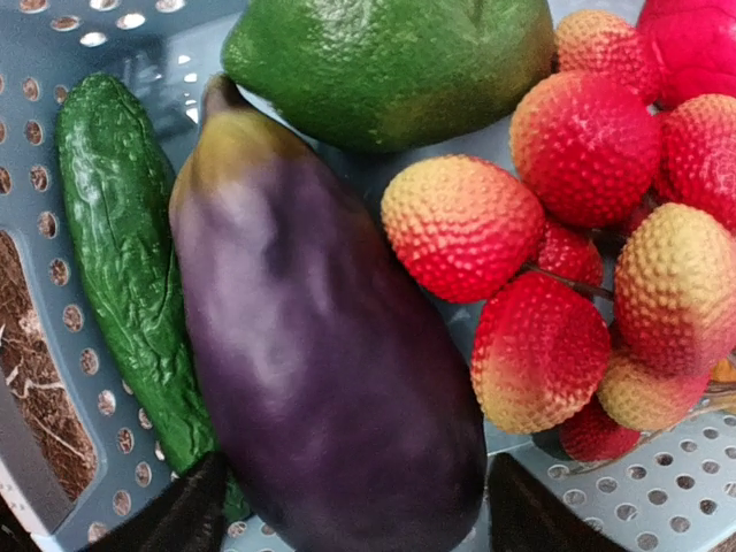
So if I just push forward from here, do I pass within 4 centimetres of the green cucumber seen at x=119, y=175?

Nope

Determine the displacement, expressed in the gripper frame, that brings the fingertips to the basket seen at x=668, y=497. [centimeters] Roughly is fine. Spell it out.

Right: twelve centimetres, then down: three centimetres, then back: one centimetre

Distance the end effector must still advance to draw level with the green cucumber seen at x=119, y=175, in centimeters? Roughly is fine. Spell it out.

Three centimetres

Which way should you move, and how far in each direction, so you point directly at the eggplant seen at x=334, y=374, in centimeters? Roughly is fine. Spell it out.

Left: zero centimetres, then up: four centimetres

